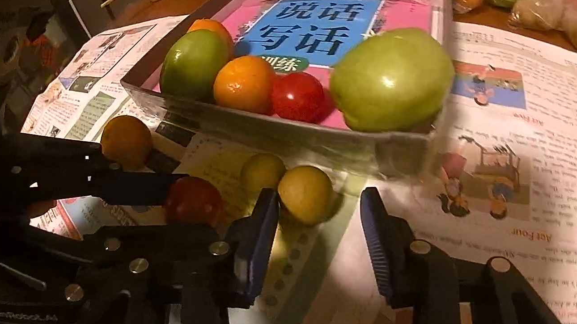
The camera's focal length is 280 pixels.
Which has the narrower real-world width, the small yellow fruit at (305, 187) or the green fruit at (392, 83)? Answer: the small yellow fruit
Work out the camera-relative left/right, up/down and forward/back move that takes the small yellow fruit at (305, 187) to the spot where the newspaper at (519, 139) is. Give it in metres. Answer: 0.125 meters to the right, 0.018 meters up, 0.018 meters forward
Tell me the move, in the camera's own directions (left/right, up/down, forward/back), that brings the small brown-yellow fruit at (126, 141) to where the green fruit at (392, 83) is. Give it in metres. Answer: 0.152 meters to the right, 0.026 meters up, 0.056 meters back
